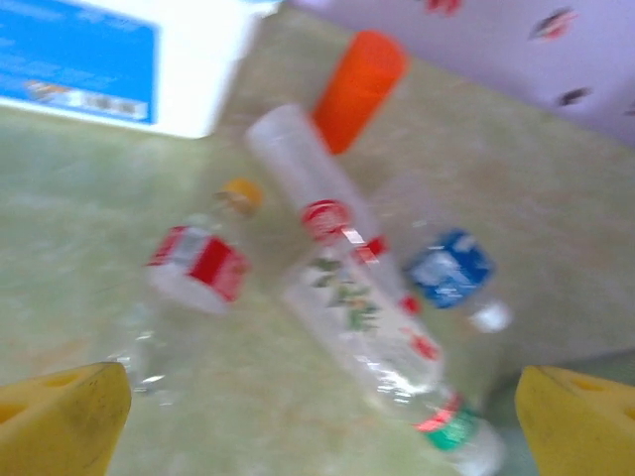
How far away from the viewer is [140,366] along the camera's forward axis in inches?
10.16

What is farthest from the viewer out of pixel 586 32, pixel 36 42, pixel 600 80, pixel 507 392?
pixel 600 80

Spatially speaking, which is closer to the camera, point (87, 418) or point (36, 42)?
point (87, 418)

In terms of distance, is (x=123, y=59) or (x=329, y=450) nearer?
(x=123, y=59)

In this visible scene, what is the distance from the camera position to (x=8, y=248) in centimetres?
25.6

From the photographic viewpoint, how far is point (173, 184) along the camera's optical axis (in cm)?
31.8

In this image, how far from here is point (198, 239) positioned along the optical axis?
245mm

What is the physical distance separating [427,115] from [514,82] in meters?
0.204

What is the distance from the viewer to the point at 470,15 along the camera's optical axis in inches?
19.13

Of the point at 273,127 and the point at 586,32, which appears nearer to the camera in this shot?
the point at 273,127

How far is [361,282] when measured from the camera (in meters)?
0.278

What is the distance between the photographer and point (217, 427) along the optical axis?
26.0cm

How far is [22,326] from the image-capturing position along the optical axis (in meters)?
0.243

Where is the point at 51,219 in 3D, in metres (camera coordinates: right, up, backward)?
(-0.188, 0.013, -0.273)

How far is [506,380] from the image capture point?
1.204ft

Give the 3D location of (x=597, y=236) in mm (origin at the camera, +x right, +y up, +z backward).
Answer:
(374, 1, -514)

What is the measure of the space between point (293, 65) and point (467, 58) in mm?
271

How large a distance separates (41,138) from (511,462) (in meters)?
0.430

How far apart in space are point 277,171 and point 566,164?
0.460 meters

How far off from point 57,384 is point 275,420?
0.225 meters

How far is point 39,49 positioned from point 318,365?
0.283m

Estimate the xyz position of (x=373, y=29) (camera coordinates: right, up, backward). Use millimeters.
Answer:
(73, 272, -505)

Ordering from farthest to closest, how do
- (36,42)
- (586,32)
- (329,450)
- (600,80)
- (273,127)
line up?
(600,80), (586,32), (273,127), (329,450), (36,42)
